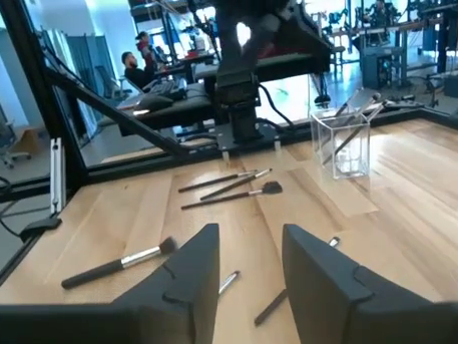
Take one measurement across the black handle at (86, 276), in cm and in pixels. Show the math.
True size ≈ 6.8 cm
Edges: (62, 286), (122, 263)
Apparent size = √((122 - 62)² + (286 - 263)²) = 64 px
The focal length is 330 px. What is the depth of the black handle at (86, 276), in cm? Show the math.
Depth = focal length · true size / apparent size = 330 · 6.8 / 64 = 35.1 cm
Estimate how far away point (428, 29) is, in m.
3.810
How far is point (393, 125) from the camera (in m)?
0.657
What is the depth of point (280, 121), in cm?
75.4
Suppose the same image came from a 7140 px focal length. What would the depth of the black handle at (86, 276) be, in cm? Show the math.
Depth = focal length · true size / apparent size = 7140 · 6.8 / 64 = 758.6 cm
